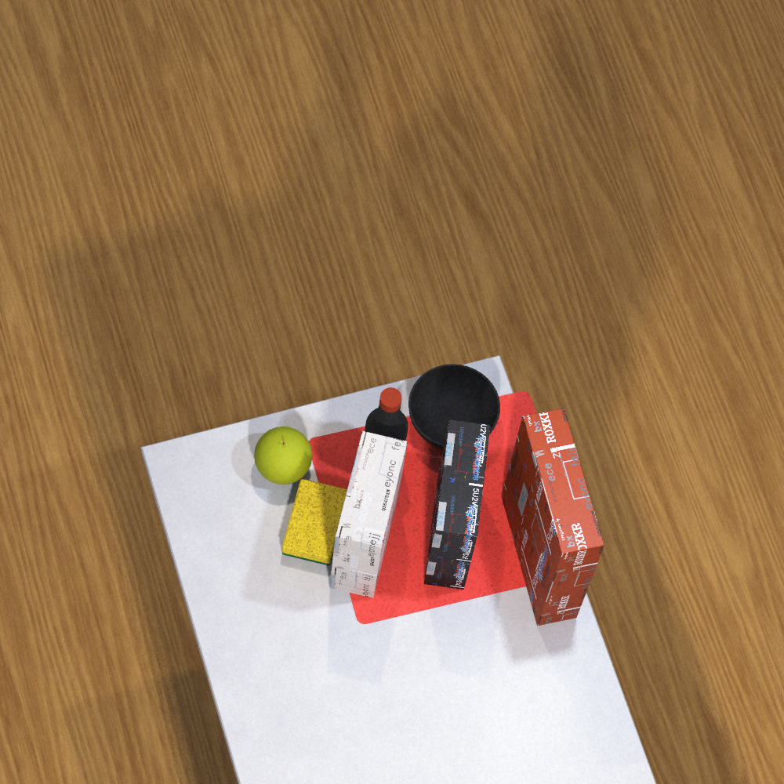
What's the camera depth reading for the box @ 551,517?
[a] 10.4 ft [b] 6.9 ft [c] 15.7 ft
a
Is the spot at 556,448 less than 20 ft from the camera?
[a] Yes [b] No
a
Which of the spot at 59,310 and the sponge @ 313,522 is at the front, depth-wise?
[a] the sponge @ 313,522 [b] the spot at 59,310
a
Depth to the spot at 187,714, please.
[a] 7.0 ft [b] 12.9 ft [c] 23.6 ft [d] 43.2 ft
b
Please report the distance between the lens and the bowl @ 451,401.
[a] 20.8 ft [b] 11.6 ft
b
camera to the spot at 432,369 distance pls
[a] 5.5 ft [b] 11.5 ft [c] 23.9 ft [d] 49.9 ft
b
